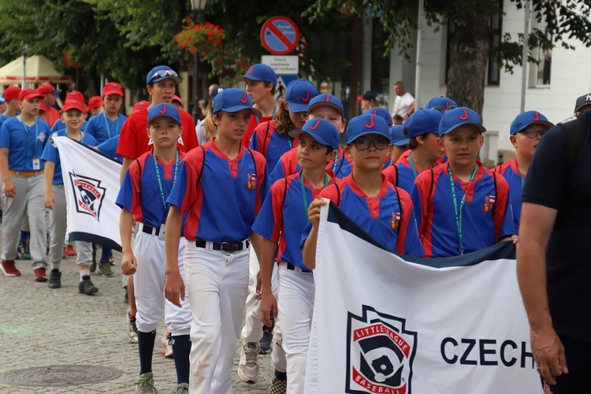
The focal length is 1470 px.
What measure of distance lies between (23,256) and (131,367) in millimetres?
9522

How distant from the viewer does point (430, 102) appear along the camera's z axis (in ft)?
41.9

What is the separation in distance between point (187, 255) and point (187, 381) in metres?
1.13

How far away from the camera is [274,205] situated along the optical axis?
8857mm

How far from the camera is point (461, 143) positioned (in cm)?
893

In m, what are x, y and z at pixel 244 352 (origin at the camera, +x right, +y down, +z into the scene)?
(-0.38, 1.17, 11.03)

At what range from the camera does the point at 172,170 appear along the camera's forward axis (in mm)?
10573

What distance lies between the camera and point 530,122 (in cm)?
1017

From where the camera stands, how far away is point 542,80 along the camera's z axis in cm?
3317

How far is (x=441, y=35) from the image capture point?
37.8 metres

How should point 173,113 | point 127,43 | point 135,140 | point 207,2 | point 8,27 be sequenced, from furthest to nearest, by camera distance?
point 8,27, point 127,43, point 207,2, point 135,140, point 173,113

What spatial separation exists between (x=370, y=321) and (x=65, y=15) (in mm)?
44096

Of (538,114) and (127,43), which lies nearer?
(538,114)

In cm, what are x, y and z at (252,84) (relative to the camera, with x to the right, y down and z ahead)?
(-36, -94, 1227)

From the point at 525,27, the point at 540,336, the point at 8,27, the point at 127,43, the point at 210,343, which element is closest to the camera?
the point at 540,336

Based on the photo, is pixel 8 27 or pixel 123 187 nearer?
pixel 123 187

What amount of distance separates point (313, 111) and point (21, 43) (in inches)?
2051

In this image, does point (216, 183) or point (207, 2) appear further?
point (207, 2)

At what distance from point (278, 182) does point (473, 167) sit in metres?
1.19

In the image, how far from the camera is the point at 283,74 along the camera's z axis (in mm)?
25739

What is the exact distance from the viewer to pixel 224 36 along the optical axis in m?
32.3

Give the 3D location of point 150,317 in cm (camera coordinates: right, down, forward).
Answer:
(-101, 85, 1033)

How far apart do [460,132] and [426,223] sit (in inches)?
23.4
